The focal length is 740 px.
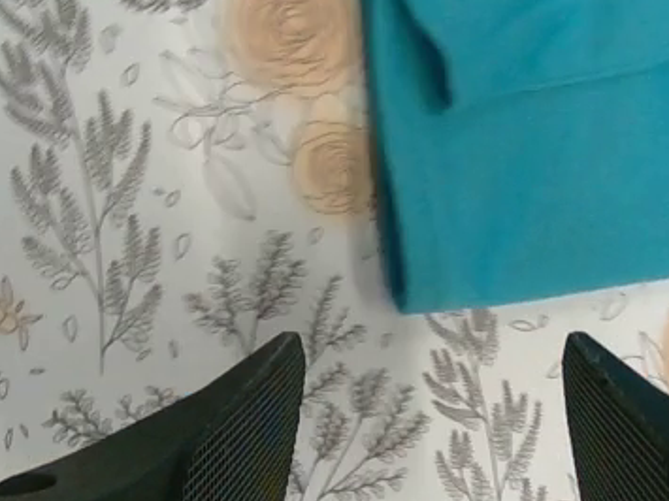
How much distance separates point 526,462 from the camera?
0.23 metres

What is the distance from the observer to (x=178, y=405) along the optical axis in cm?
10.8

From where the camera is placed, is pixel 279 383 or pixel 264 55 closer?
pixel 279 383

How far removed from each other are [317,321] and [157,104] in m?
0.07

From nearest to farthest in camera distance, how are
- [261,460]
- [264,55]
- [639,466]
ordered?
[639,466], [261,460], [264,55]

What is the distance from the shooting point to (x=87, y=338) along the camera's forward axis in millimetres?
212

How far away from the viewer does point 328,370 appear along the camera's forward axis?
0.22 metres

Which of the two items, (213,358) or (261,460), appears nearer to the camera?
(261,460)

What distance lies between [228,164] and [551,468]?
0.451ft

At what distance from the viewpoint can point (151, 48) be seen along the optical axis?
0.21 metres

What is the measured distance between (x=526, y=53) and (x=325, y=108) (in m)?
0.06

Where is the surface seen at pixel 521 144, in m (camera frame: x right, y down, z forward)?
(0.056, -0.032, 0.216)

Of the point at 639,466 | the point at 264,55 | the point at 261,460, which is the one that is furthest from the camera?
the point at 264,55

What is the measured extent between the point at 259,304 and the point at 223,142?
0.05 metres

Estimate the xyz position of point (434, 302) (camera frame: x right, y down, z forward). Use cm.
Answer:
(3.0, 1.5, 21.8)

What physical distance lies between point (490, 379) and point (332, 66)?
0.345ft

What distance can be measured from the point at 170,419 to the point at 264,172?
0.12 meters

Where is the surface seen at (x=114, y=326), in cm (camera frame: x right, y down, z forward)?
(-5.9, 2.1, 21.2)

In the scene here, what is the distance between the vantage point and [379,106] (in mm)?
211

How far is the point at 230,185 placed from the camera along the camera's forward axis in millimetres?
212

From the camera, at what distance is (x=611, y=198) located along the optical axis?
222 millimetres

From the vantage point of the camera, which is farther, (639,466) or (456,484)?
(456,484)

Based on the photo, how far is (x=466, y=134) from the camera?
0.21 metres
